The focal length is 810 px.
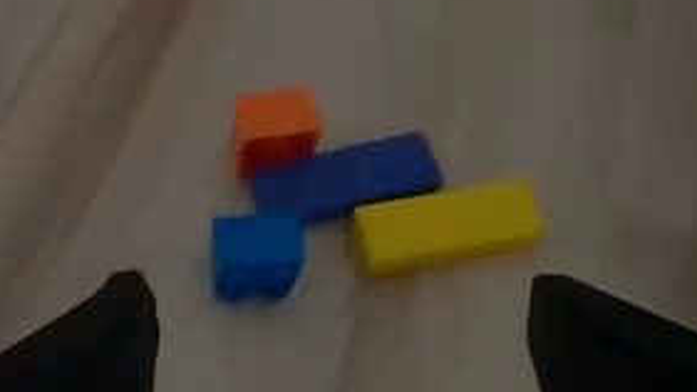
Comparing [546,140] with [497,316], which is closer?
[497,316]

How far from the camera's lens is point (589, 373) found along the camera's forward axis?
0.305 ft

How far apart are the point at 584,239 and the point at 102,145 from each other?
0.677 feet

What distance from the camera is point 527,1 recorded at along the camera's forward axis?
1.330 ft

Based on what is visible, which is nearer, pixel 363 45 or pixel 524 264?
pixel 524 264

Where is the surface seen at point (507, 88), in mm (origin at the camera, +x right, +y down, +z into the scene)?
(73, -50, 379)

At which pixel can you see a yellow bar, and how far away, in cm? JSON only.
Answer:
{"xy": [447, 227], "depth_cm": 32.2}

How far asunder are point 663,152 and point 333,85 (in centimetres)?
15.5

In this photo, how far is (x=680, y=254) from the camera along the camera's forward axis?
14.08 inches

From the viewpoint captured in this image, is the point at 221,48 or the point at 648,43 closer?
the point at 221,48

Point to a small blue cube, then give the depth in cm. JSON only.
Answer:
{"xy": [256, 249], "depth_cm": 28.4}

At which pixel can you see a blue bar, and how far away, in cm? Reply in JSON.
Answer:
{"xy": [343, 174], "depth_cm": 32.4}

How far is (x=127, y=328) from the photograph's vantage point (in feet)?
0.283

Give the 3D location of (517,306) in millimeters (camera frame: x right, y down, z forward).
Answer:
(67, 44, 331)

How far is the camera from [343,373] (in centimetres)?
30.4

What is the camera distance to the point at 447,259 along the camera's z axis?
0.324m

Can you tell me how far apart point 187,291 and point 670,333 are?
0.236m

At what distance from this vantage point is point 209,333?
0.300 m

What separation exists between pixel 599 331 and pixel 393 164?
0.794 feet

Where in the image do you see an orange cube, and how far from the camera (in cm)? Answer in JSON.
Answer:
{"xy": [276, 125], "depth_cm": 30.9}

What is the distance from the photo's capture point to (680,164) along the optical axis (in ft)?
1.244
